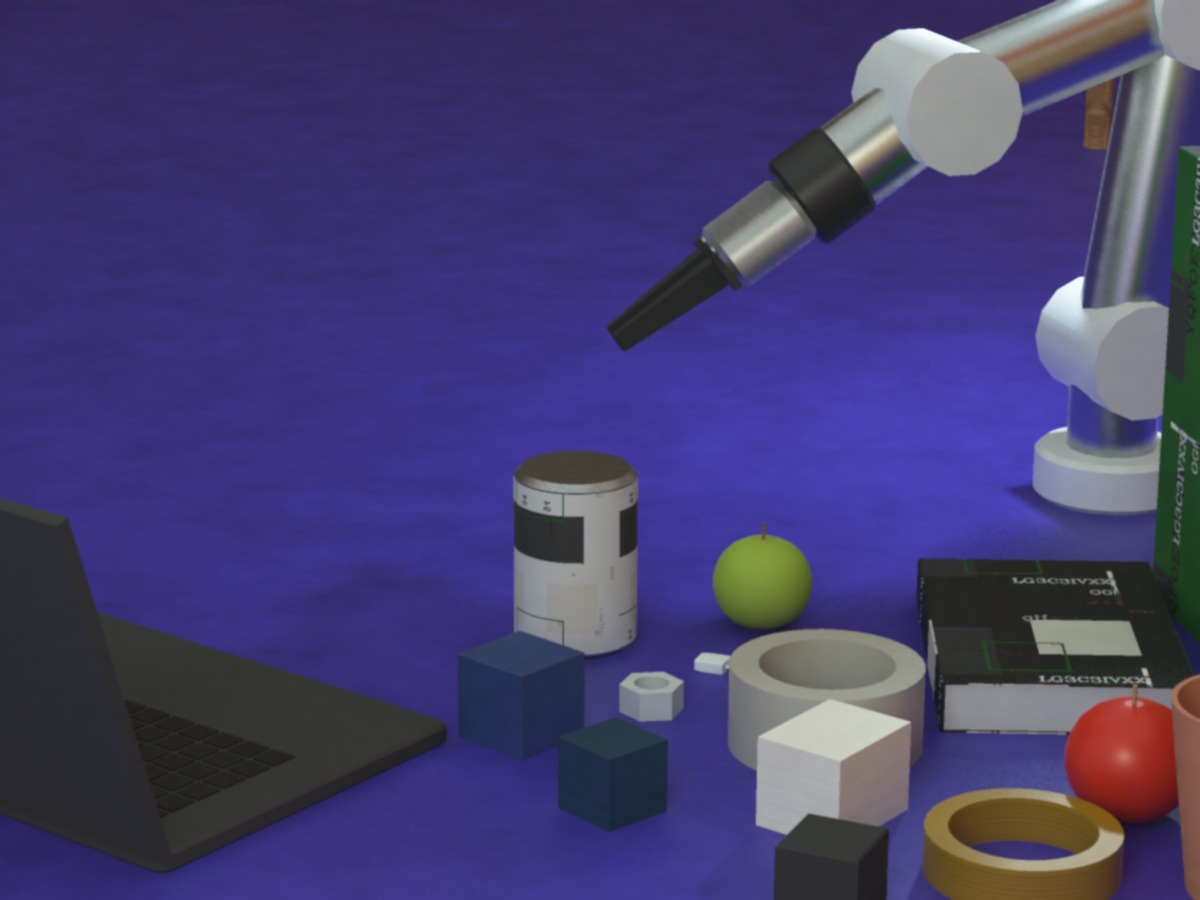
> For this image, determine the depth of the book at (1042, 641).
1.81 m
> Give me the range from the camera to the block at (520, 694).
1.70 m
> How far does the plug at (712, 663) lie from the point of view of this shot?
1.83 m
> What's the depth to the surface at (459, 845)?
1.61 m
> Depth reading at the surface at (503, 512)?
2.12 m
> What's the camera depth reading for the surface at (658, 796)?
1.64 m
